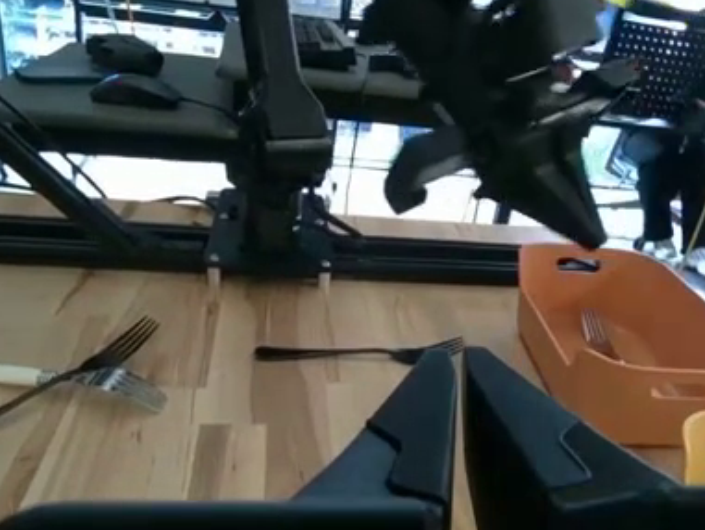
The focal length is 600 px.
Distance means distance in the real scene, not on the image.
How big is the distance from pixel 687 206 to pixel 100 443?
305.9cm

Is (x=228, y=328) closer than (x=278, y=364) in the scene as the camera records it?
No

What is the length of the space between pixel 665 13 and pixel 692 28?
0.136m

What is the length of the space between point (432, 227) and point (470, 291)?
0.154 meters

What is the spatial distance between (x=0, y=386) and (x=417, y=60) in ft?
1.163

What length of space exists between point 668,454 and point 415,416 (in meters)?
0.433

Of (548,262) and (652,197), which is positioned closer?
(548,262)

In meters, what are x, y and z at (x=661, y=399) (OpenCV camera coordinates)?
(0.213, 0.093, 0.395)

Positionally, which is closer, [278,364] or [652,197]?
[278,364]

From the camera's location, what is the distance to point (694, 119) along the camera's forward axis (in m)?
2.158

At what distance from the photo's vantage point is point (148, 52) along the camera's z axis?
3.550 ft

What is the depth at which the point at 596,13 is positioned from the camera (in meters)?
0.315

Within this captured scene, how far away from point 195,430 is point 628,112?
7.098 feet

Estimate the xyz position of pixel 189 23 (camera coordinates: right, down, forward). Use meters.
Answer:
(-0.776, -1.159, 2.948)

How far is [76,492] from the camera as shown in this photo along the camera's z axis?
0.353 m

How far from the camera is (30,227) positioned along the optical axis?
61.5 centimetres

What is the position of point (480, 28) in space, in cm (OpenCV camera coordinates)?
(7.5, -13.7, 34.5)

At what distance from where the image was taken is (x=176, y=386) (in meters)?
0.446

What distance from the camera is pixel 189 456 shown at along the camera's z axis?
0.385 m

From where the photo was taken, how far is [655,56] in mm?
2051

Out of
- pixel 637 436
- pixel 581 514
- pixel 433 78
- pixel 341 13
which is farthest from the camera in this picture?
pixel 341 13

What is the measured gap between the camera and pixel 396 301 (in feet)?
1.955

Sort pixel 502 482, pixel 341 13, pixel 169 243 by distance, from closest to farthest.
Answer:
pixel 502 482
pixel 169 243
pixel 341 13
